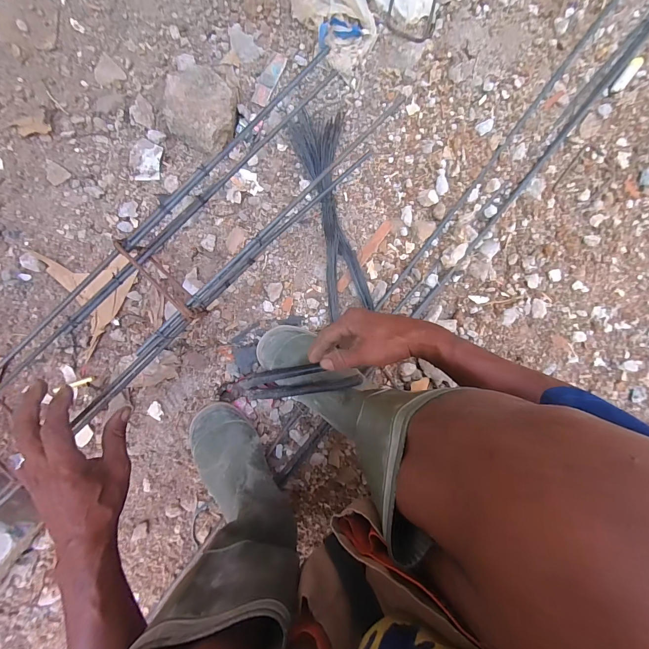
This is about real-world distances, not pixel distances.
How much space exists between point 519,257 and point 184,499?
2.347ft

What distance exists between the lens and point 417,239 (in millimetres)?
556

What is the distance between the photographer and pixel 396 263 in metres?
0.559

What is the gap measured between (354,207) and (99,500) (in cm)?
51.4

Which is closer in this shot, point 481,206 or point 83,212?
point 83,212

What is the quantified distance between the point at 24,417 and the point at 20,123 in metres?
0.435

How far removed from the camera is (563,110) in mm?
570

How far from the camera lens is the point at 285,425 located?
0.557 meters

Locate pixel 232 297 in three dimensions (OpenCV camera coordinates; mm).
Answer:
(-149, -44, 526)

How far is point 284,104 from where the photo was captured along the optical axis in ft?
1.704

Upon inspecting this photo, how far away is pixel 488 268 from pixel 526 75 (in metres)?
0.332

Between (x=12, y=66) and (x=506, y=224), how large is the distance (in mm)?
798

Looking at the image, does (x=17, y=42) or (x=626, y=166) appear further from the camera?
(x=626, y=166)

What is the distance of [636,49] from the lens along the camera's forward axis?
0.571 m

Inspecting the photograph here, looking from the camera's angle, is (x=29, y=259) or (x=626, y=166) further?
(x=626, y=166)

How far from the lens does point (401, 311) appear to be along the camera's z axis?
57.3 cm

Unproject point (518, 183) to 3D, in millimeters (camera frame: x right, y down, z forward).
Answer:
(342, -247, 569)

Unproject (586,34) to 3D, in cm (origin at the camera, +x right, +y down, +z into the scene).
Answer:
(45.7, -50.6, 56.5)

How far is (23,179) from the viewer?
0.475m

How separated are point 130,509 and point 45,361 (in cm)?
27.1

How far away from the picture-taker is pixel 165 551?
537 millimetres
